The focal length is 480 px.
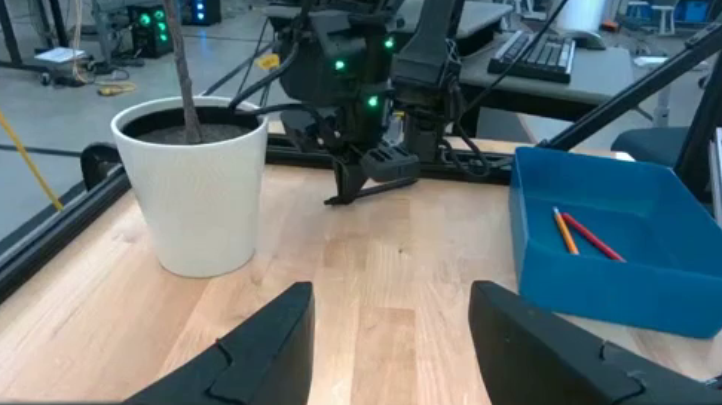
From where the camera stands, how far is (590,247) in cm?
53.7

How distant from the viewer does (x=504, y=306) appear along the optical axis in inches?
3.56

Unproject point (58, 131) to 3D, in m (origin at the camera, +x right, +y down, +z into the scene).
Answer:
(-1.875, -0.441, 2.947)

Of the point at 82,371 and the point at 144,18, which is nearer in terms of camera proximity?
the point at 82,371

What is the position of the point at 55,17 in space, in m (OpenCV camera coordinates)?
(-2.500, -1.518, 3.921)

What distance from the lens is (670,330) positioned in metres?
0.413

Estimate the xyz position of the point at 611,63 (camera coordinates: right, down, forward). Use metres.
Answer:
(0.583, -0.325, 1.140)

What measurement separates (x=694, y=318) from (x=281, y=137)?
543 mm

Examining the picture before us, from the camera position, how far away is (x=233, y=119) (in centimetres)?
46.0

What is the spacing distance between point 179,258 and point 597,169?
500 millimetres

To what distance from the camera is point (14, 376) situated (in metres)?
0.329

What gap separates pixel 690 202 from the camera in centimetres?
51.3

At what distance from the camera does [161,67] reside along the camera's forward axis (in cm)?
437.5

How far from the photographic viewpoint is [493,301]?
0.094 m

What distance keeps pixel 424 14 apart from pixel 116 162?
1.412 ft

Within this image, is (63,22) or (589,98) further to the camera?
(63,22)

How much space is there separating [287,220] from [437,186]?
0.219 metres

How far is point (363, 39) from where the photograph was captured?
44.6cm

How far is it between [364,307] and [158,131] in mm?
247

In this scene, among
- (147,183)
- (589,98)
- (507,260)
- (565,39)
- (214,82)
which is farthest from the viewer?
(214,82)

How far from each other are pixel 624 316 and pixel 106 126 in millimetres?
3275

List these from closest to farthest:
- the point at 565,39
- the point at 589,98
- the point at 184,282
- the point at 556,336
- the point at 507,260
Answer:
the point at 556,336, the point at 184,282, the point at 507,260, the point at 589,98, the point at 565,39
